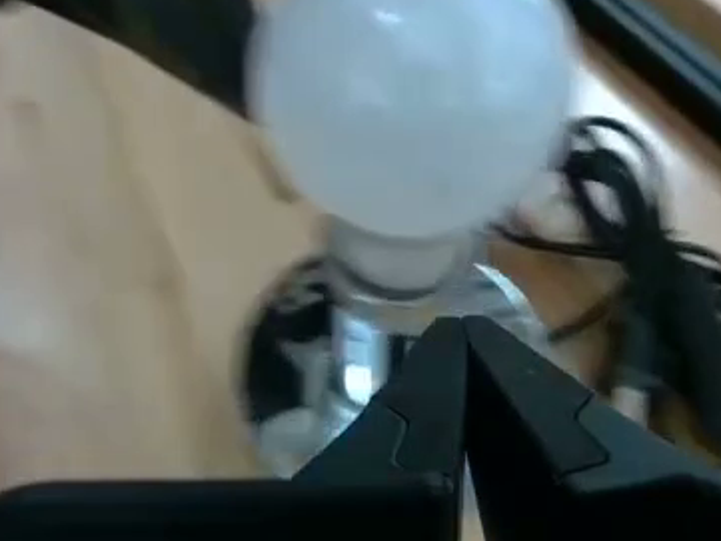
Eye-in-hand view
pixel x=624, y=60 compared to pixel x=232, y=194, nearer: Pixel x=232, y=194
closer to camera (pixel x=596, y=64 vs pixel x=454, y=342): Pixel x=454, y=342
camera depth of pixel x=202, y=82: 6.5 inches
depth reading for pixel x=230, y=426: 8.4 inches
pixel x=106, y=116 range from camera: 11.9 inches
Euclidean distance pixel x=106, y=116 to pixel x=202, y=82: 6.2 inches
